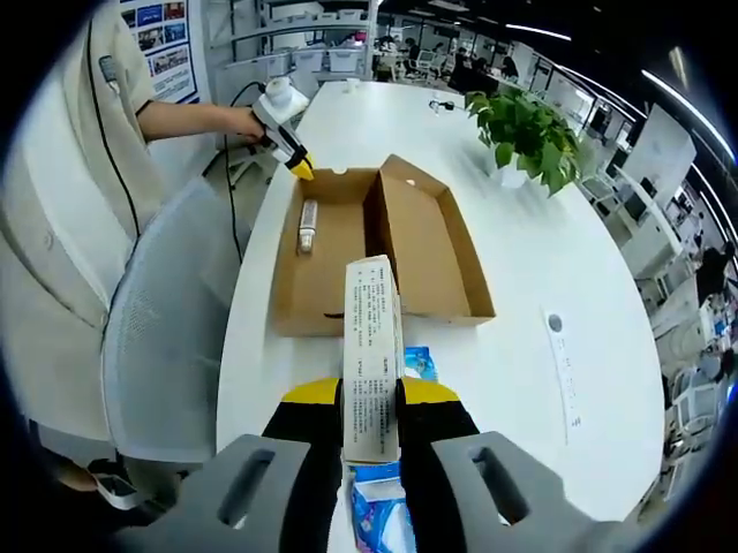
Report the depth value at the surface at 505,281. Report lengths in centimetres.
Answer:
It's 42.0 cm away.
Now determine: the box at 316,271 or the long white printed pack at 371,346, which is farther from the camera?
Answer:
The box is further away.
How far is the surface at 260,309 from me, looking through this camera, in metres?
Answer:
It's 0.356 m away.
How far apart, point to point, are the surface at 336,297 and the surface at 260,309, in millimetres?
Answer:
roughly 125 mm
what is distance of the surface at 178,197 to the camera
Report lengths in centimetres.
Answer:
Around 28.4 cm.
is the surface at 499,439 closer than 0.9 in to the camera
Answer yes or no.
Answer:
no
